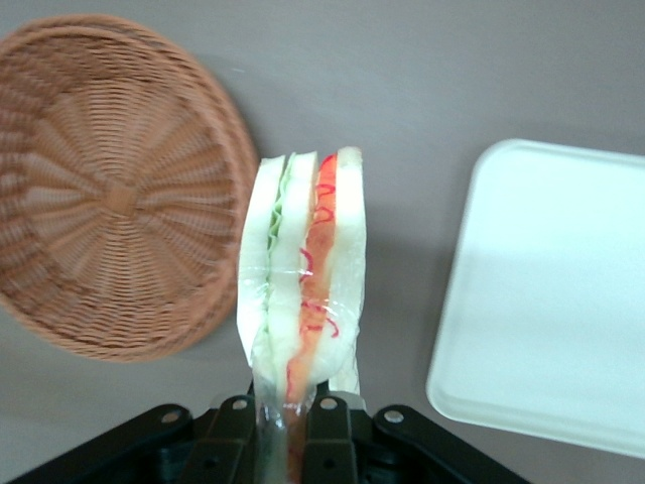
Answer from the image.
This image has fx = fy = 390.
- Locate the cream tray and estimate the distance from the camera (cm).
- x=550, y=304, 35 cm
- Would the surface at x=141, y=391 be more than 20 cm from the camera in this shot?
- yes
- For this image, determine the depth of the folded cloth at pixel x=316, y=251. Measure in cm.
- not visible
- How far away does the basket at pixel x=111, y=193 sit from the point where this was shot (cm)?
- 37 cm
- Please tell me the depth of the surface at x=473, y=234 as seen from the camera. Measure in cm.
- 35 cm
